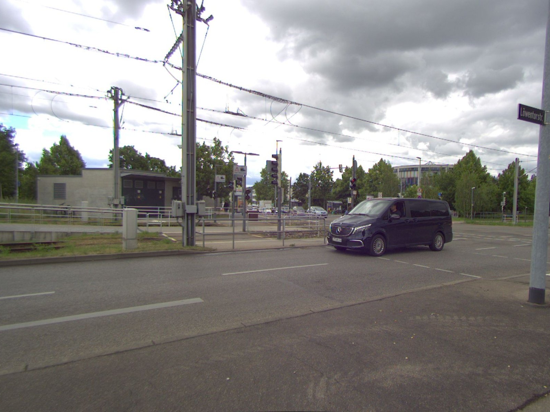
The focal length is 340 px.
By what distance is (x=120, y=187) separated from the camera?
2779 centimetres

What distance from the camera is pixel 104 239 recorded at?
43.3ft

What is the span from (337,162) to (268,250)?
32.4 meters

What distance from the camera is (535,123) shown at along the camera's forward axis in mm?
4768

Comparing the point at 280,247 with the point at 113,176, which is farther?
the point at 113,176

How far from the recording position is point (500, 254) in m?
10.4

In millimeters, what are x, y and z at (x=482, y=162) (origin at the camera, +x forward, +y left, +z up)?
(63294, -40316, 8030)

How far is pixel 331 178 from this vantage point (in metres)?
77.9

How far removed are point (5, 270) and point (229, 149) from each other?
2732 cm

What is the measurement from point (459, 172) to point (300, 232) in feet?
154

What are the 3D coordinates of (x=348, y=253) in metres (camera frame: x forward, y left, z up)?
(10.31, -2.27, -1.42)

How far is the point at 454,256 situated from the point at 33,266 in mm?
10876

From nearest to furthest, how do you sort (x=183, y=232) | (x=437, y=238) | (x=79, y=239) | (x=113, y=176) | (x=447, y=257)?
(x=447, y=257) < (x=183, y=232) < (x=437, y=238) < (x=79, y=239) < (x=113, y=176)

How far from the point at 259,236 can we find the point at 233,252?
5.32 m

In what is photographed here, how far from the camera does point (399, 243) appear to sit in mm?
11076

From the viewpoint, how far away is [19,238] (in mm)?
13808

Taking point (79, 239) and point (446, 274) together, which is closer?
point (446, 274)

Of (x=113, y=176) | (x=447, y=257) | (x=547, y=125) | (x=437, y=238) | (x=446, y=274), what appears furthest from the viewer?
(x=113, y=176)

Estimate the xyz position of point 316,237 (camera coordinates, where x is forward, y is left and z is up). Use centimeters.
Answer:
(1521, -187, -135)

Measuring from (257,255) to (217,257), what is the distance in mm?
1185

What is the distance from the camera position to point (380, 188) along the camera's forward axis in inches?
2420

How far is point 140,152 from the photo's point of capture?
52323 mm

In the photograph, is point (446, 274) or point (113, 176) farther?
point (113, 176)
